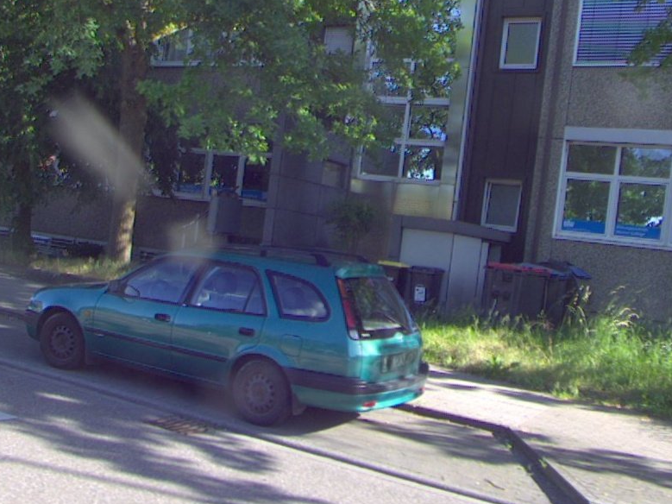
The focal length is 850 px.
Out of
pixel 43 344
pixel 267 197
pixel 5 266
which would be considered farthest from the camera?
pixel 267 197

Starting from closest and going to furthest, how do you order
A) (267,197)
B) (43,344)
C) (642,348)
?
(43,344) < (642,348) < (267,197)

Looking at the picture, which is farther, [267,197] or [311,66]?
[267,197]

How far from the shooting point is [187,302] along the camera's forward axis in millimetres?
7710

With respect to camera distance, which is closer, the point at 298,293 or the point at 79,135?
the point at 298,293

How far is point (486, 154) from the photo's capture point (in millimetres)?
20952

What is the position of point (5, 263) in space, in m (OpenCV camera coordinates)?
(-7.19, 0.23, 18.16)

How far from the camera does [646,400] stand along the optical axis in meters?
10.00

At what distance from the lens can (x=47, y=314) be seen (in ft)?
28.4

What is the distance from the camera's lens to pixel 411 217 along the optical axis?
21104 mm

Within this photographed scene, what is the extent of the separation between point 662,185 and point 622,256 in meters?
1.70

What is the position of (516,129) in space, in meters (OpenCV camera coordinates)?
(4.28, -2.82, 20.64)

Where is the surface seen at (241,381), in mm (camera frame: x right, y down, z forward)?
(-835, 1092, 7390)

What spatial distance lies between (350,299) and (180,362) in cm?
170

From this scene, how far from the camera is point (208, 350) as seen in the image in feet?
24.7

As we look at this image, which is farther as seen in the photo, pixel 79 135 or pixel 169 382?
pixel 79 135

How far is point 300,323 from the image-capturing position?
7167 mm

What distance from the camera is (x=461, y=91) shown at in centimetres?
2074

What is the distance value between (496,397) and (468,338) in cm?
298

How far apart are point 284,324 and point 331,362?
54 cm

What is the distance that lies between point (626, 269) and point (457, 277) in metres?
4.02

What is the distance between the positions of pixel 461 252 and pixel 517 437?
9.79m

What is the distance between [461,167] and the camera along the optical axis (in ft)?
68.7
